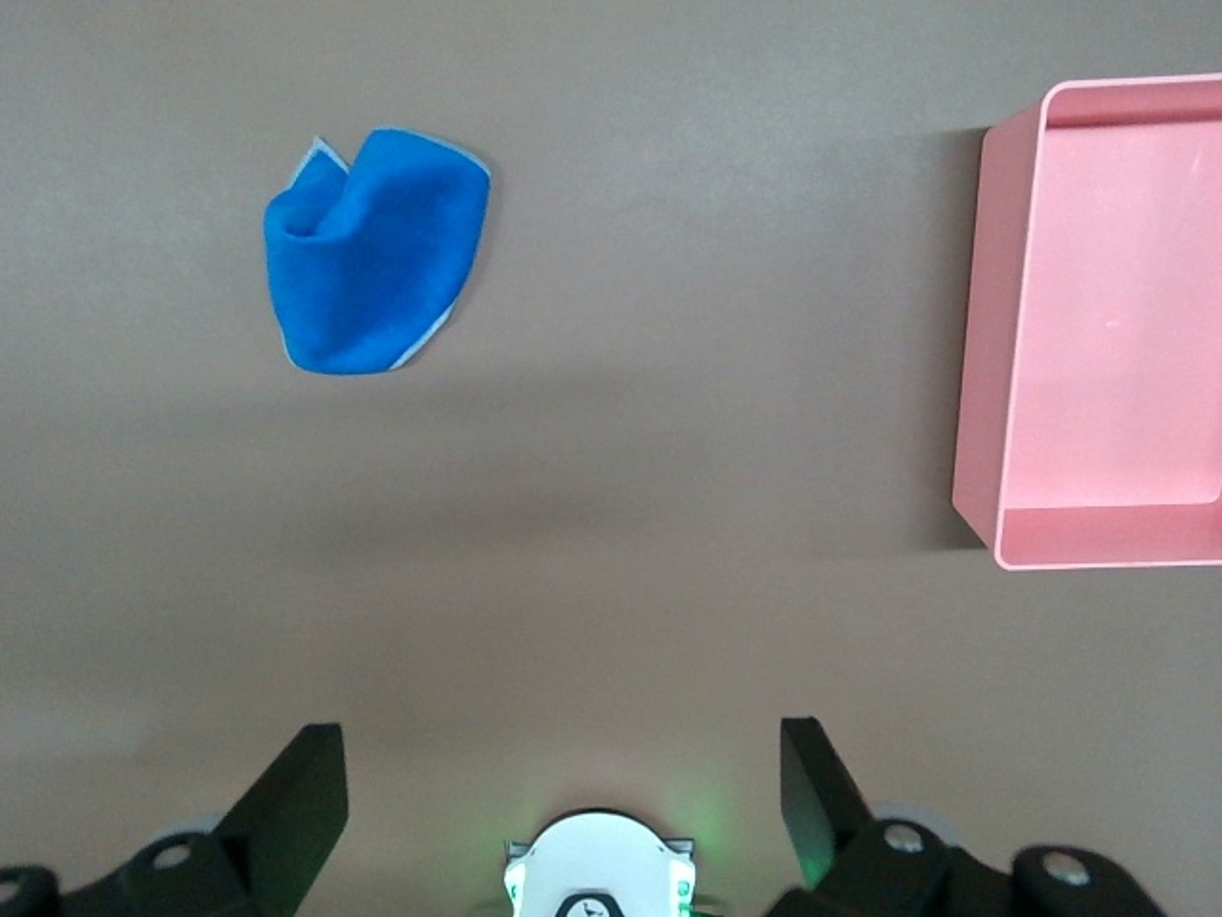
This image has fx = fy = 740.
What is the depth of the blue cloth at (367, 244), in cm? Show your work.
True size ≈ 19.1 cm
Edge pixels: (335, 373), (396, 130)
Size in pixels = √((396 − 335)² + (373 − 130)²) = 251 px
Depth = focal length × true size ÷ size in pixels = 740 × 19.1 ÷ 251 = 56.3 cm
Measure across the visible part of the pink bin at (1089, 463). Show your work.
True size ≈ 32.2 cm
Edge pixels: (1087, 83), (1087, 566)
Size in pixels = 566 − 83 = 483 px
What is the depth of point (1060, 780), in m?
0.69
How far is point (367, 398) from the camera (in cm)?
61.4
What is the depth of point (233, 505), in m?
0.64
